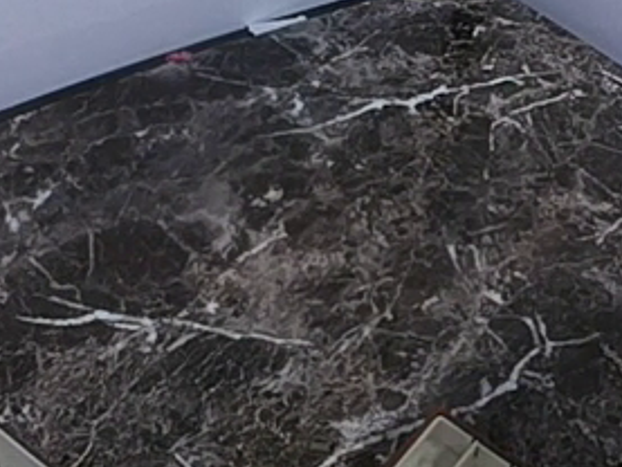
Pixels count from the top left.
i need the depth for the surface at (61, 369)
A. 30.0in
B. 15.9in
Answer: B.
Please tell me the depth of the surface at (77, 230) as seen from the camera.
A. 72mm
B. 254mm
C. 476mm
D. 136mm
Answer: C.
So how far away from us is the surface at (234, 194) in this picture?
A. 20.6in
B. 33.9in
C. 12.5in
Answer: A.
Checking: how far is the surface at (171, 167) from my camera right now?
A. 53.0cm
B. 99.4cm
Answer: A.
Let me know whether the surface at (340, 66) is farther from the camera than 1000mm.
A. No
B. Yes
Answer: A.
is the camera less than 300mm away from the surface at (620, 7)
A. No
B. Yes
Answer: A.
